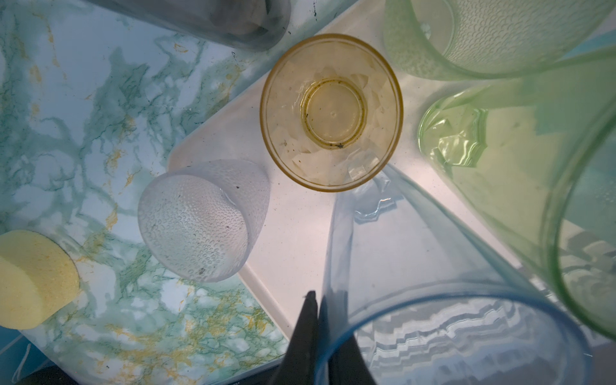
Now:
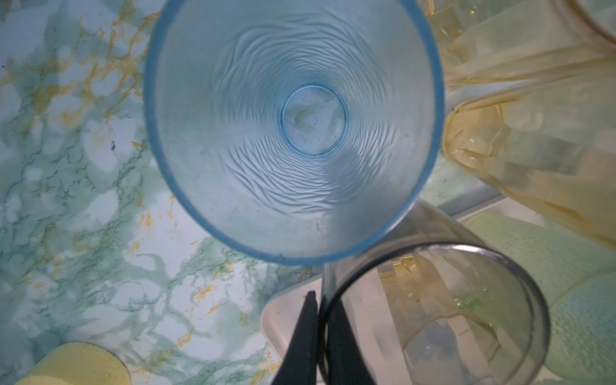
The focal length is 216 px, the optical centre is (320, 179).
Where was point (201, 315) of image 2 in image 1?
[119, 188]
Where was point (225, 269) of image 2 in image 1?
[128, 128]
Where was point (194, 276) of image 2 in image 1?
[101, 140]
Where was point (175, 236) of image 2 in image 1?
[68, 91]
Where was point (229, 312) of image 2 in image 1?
[145, 182]
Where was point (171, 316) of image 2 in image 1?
[92, 192]
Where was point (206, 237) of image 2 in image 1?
[98, 87]
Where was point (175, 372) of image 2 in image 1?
[114, 259]
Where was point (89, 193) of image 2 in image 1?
out of view
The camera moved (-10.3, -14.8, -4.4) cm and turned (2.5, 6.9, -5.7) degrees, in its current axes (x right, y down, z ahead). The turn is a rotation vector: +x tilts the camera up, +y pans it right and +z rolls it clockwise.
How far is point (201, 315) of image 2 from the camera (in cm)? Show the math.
In image 1: (119, 188)
Lens distortion: small, but non-square pixels can throw off triangulation
Depth by eye ≈ 24.4 cm
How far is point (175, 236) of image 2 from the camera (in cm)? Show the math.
In image 1: (68, 91)
Lens distortion: small, but non-square pixels can throw off triangulation
Depth by eye ≈ 22.1 cm
